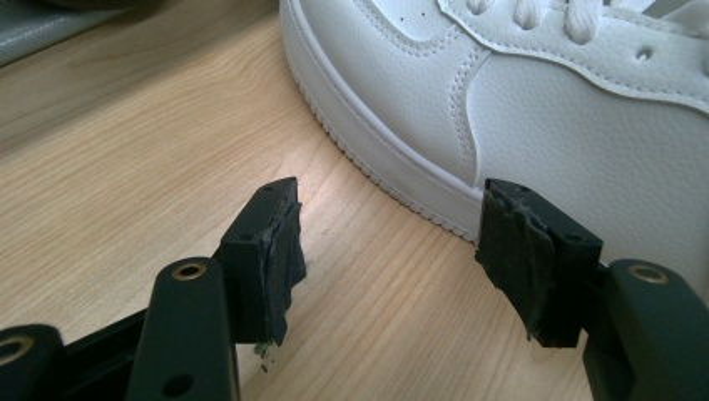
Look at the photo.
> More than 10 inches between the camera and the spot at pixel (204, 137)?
no
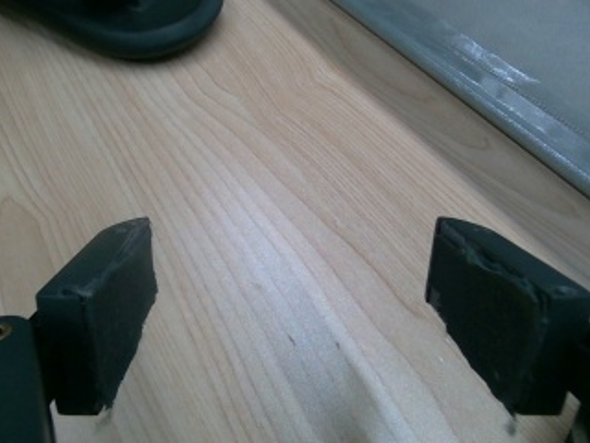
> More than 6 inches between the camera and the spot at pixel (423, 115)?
yes
